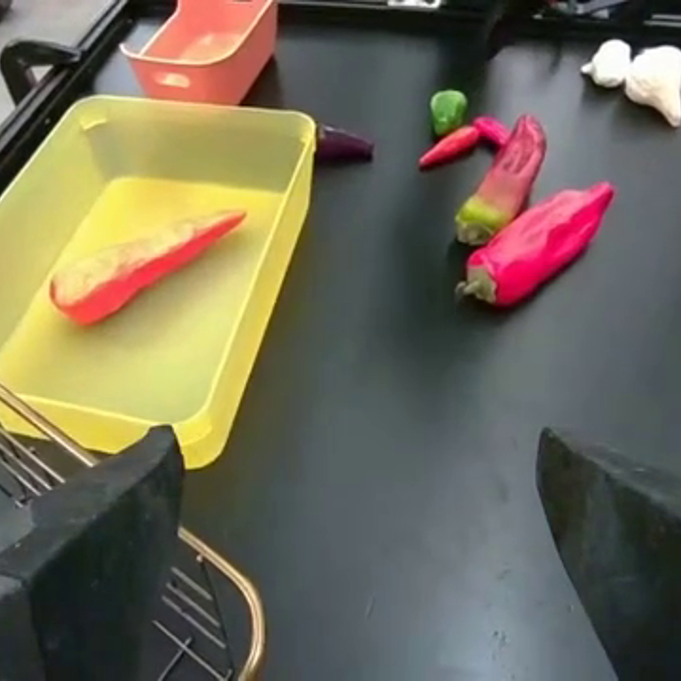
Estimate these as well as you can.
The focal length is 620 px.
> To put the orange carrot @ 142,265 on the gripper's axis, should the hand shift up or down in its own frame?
down
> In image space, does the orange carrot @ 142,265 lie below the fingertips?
no
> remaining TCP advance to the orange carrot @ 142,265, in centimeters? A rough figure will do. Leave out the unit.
30
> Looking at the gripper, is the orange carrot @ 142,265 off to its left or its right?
left
